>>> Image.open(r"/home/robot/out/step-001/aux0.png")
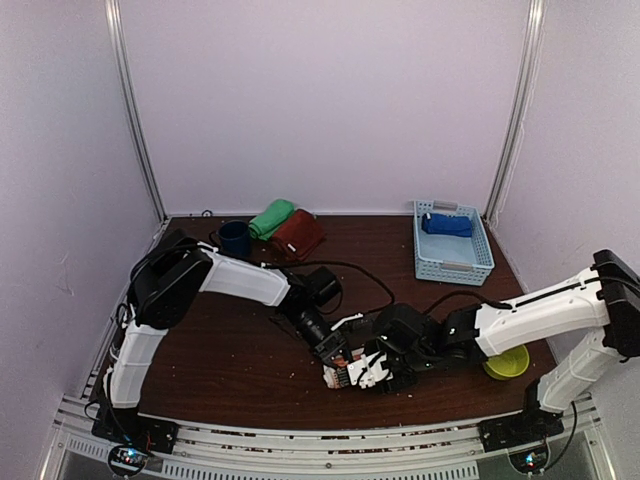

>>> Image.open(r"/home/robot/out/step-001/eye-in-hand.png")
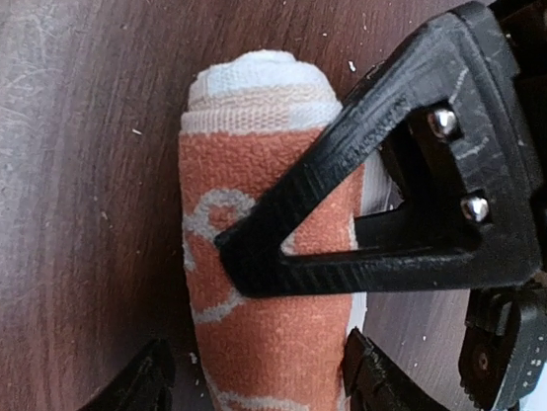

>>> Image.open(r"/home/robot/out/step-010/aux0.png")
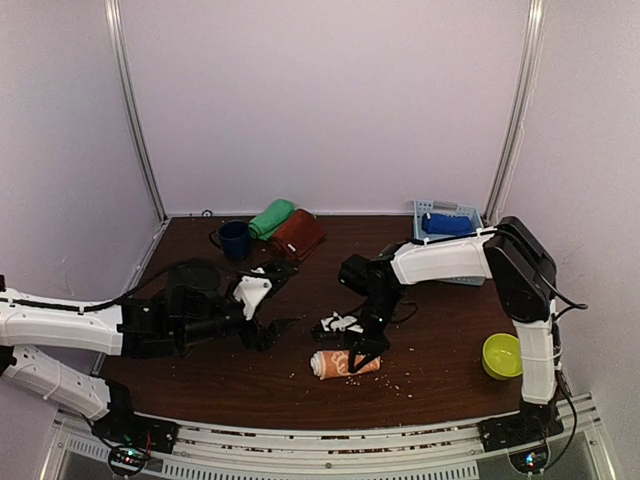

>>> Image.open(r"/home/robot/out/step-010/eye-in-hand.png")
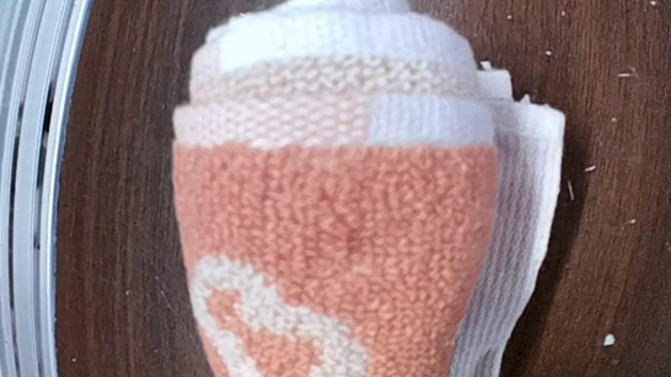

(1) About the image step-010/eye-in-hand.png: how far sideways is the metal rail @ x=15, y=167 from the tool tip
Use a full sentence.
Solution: The lateral shift required before the jaws line up with the metal rail @ x=15, y=167 is 15.1 cm to the left.
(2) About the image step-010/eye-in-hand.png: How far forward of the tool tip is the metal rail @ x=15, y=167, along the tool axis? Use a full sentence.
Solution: The approach-axis offset between the TCP and the metal rail @ x=15, y=167 is 9.0 cm.
